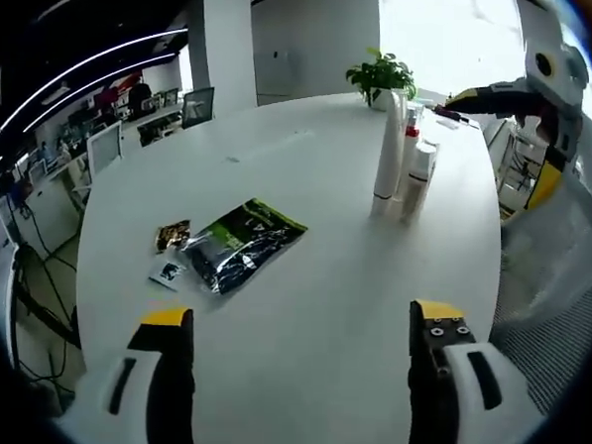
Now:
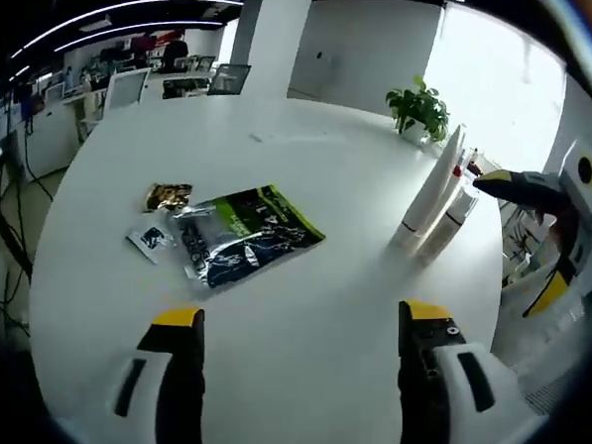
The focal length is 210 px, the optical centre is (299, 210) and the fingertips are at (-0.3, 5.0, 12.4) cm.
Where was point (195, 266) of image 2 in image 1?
[208, 282]
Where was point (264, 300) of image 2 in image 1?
[266, 294]
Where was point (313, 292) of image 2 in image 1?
[306, 277]
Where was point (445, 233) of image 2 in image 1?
[415, 192]
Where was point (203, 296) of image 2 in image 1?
[219, 304]
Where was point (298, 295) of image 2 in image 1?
[293, 283]
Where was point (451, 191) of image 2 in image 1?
[412, 151]
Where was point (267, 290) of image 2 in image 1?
[266, 287]
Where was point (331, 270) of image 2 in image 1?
[318, 254]
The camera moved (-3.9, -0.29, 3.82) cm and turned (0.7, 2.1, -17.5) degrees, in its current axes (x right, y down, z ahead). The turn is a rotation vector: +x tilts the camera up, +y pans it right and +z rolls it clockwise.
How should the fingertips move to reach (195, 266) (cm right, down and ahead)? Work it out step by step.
In image 1: (208, 282)
Lens distortion: too large to triangulate
Depth ≈ 18.0 cm
Right of the camera ≈ -10.0 cm
Down from the camera ≈ 5.5 cm
Offset = (right, down, depth) - fingertips = (-10.0, 5.5, 18.0) - (-0.3, 5.0, 12.4) = (-9.7, 0.5, 5.6) cm
Between the fingers? no
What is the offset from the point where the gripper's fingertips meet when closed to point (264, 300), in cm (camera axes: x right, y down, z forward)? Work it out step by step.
In image 1: (266, 294)
Lens distortion: small
With the camera's turn undone = (266, 294) rotated by (-0.7, -2.1, 17.5) degrees = (233, 282)
Shift in x = 233 - 264 = -31 px
Pixels from centre = 233 - 299 = -66 px
Depth = (focal length × move right - pixels from centre × move ahead) / shift = (210 × (-3.9) - (-66) × 3.82) / (-31) = (-819 - (-252.12)) / (-31) = -566.88 / (-31) = 18.3 cm
Right of the camera ≈ -3.3 cm
Down from the camera ≈ 8.6 cm
Offset = (right, down, depth) - fingertips = (-3.3, 8.6, 18.3) - (-0.3, 5.0, 12.4) = (-3.0, 3.6, 5.9) cm
Between the fingers? no
